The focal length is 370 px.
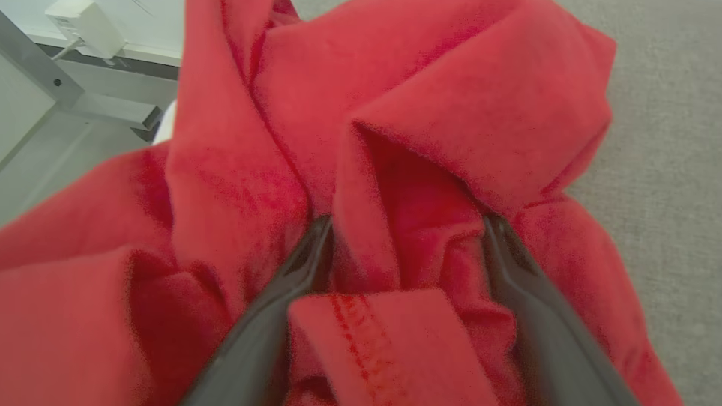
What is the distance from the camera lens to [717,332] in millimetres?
101

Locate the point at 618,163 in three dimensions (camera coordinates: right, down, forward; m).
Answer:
(0.109, -0.016, 0.142)

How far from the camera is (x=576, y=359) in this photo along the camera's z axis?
63 millimetres

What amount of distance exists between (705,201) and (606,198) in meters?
0.038

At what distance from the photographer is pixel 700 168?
0.439 ft

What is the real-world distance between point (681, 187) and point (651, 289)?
1.99 inches

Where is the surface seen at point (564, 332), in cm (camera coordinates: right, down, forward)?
(3.9, 2.5, 6.7)

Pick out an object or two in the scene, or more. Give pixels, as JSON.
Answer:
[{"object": "stitched hem", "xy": [382, 373]}]

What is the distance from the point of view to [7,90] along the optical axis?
568mm

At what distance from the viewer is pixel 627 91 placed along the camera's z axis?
0.164m

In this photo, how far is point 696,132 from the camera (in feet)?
0.474

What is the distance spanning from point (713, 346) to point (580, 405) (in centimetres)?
8.5

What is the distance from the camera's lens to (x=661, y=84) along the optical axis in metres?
0.164

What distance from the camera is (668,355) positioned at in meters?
0.102

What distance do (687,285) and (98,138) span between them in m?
0.841
